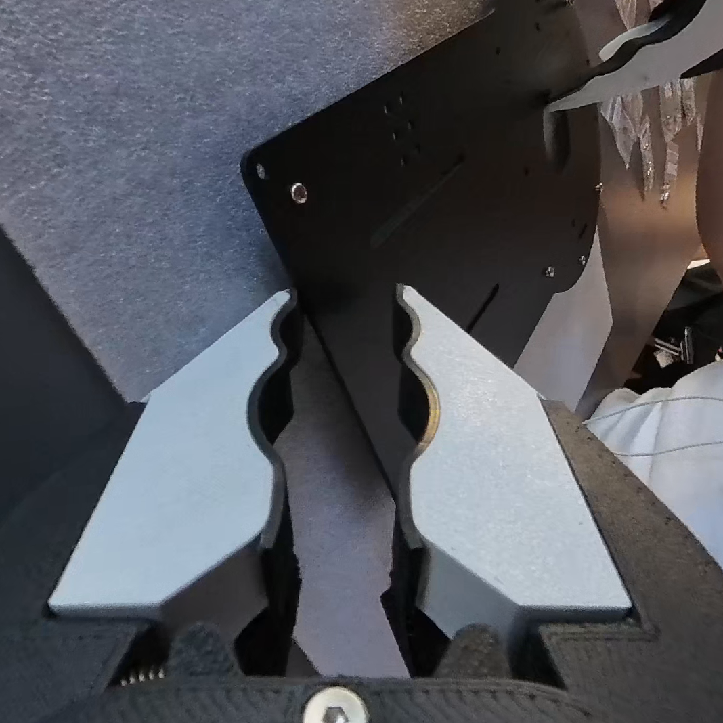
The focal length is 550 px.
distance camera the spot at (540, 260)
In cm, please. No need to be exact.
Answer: It's 26 cm away.
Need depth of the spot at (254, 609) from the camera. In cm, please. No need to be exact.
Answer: Looks like 8 cm.
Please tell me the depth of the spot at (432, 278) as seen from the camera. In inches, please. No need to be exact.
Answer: 7 in or so.
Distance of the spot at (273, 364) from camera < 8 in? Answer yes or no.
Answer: yes
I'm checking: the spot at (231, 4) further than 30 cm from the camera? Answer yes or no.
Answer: no
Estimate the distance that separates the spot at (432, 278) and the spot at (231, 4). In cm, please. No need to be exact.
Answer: Just about 10 cm.
